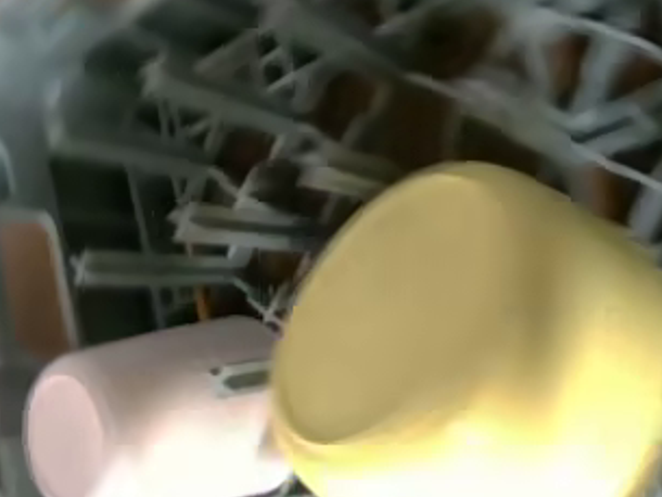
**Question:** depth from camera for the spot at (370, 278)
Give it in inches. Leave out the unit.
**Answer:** 7.8

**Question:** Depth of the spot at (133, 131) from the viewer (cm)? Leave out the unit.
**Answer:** 35.6

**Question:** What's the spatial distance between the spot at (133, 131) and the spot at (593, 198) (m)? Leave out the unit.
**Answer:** 0.224

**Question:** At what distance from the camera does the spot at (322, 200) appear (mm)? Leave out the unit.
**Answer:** 308

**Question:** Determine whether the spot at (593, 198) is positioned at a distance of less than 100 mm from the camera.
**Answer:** No

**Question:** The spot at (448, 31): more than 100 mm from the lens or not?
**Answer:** Yes

